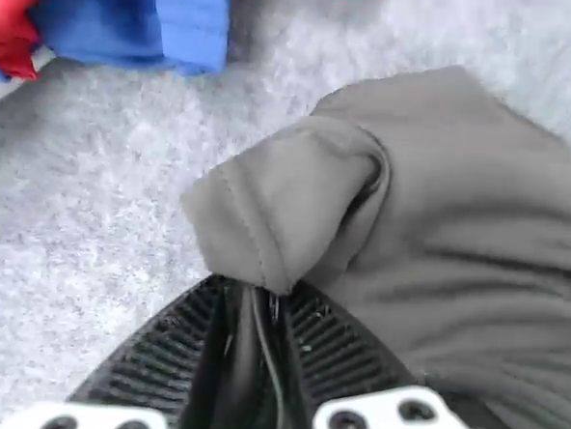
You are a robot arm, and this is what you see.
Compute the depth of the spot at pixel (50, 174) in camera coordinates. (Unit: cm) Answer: 18.6 centimetres
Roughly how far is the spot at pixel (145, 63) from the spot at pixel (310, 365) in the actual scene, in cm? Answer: 13.7 centimetres
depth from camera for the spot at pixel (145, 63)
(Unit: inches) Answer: 6.8 inches
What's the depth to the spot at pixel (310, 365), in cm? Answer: 9.2 centimetres
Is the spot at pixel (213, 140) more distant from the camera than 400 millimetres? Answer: No
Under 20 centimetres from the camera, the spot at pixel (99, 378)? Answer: Yes
